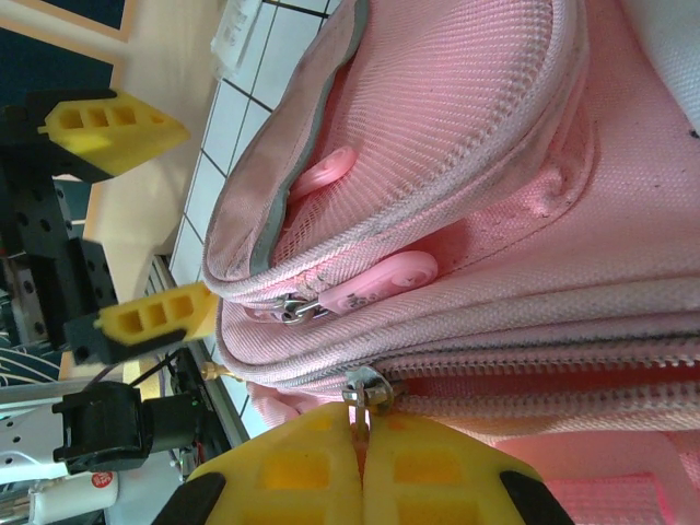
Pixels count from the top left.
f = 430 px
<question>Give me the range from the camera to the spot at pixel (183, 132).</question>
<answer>~23.5 cm</answer>
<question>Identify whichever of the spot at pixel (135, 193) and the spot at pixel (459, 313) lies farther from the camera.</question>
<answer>The spot at pixel (135, 193)</answer>
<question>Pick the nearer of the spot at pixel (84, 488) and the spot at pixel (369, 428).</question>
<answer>The spot at pixel (369, 428)</answer>
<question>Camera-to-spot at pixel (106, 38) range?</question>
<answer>~54.0 cm</answer>
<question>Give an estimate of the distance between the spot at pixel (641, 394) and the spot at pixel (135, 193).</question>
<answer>~70.9 cm</answer>
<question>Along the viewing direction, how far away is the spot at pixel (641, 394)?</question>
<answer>~7.8 cm</answer>
